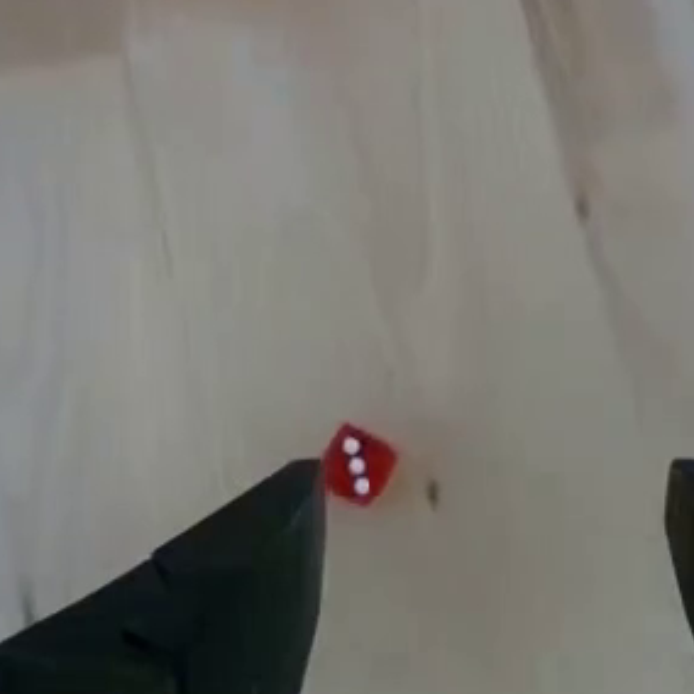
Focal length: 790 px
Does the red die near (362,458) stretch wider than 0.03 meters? No.
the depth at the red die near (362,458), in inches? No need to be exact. 8 inches.
